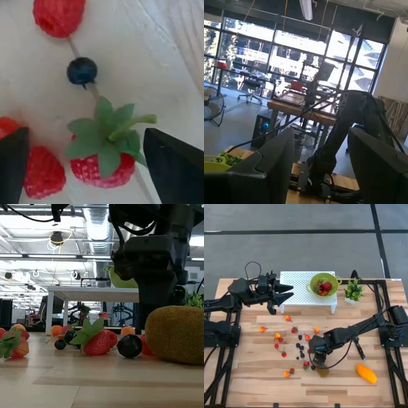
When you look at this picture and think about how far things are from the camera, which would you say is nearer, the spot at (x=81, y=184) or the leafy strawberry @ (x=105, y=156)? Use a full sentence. In this photo, of the spot at (x=81, y=184) and the leafy strawberry @ (x=105, y=156), the one closer to the camera is the leafy strawberry @ (x=105, y=156).
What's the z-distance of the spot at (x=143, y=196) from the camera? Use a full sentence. Measured from the camera, the spot at (x=143, y=196) is 0.139 meters away.
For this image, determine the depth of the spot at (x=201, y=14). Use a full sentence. The distance from the camera to the spot at (x=201, y=14) is 0.120 meters.
